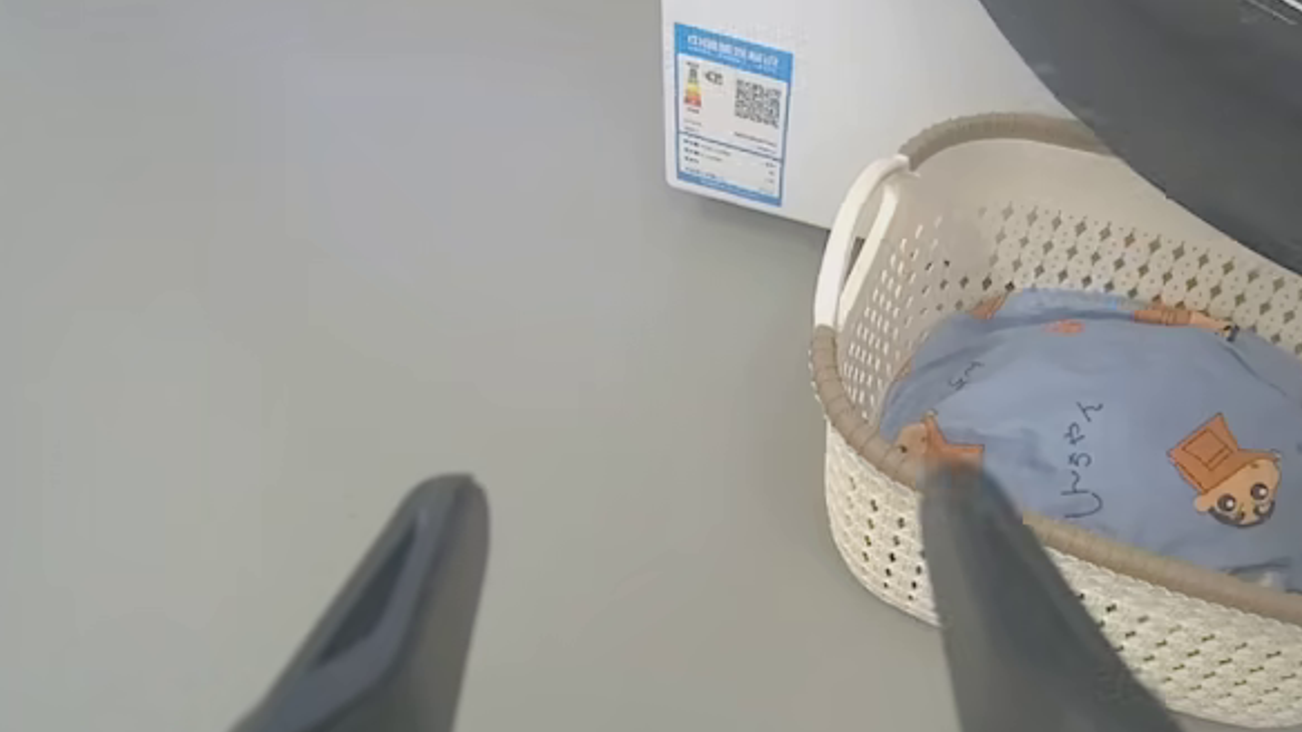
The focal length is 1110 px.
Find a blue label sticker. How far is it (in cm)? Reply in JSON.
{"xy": [731, 79], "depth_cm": 56.7}
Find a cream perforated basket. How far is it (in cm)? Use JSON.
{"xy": [990, 213], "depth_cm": 54.7}
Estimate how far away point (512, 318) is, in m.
0.604
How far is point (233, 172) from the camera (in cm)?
66.5
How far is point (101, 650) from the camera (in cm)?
47.3
